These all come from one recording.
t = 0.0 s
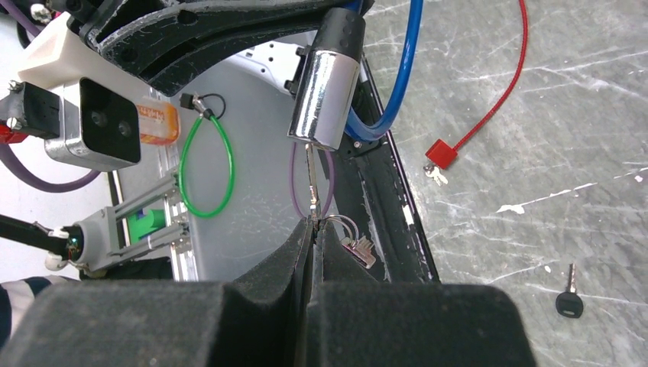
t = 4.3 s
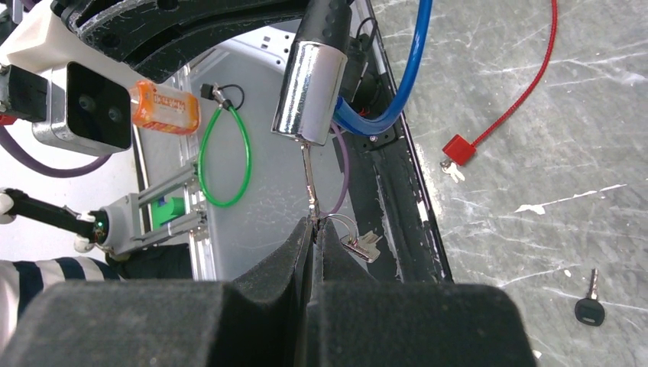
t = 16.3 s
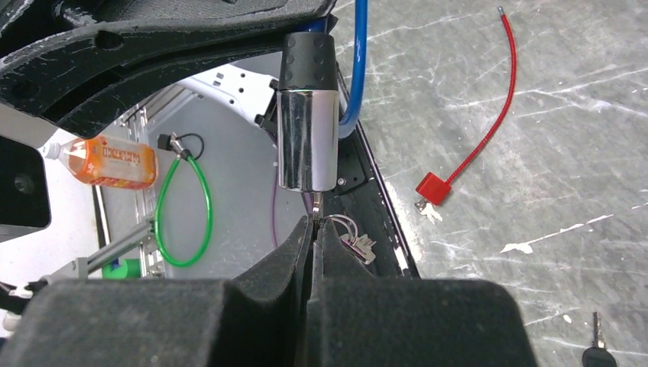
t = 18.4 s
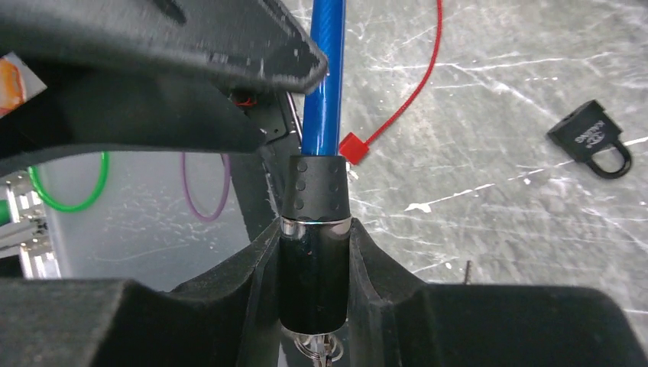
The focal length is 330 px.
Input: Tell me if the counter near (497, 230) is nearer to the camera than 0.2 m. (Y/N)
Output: N.
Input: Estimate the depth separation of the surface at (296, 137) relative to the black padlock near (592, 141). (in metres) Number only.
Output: 0.109
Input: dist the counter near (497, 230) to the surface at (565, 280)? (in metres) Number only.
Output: 0.095
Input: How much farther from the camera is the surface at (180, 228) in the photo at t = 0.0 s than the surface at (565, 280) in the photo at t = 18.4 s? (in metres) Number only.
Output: 0.361
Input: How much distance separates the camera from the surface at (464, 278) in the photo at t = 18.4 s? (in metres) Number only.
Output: 0.424
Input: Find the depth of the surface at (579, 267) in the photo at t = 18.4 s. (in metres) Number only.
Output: 0.392
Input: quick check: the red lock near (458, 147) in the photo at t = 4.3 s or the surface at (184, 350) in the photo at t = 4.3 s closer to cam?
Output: surface at (184, 350) in the photo at t = 4.3 s
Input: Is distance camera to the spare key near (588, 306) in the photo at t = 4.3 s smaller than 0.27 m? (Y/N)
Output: N.
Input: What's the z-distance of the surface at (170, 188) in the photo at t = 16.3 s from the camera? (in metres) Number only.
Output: 0.724
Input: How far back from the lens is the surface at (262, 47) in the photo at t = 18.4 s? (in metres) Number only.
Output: 0.079
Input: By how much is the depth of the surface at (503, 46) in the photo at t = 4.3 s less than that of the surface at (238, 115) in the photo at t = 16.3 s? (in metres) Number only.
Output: 0.199
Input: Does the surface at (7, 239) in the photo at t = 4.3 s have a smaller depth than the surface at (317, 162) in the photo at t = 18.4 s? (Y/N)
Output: N.
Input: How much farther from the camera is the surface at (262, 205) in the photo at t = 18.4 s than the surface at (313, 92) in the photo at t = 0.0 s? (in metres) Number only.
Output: 0.344
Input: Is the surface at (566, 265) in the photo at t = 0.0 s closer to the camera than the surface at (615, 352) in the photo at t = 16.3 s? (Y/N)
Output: N.
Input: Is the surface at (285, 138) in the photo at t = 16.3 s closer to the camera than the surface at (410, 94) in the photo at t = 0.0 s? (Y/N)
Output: Y.
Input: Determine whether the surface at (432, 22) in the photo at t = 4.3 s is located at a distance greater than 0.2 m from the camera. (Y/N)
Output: Y.
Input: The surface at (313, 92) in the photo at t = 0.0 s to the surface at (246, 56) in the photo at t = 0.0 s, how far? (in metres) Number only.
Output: 0.346
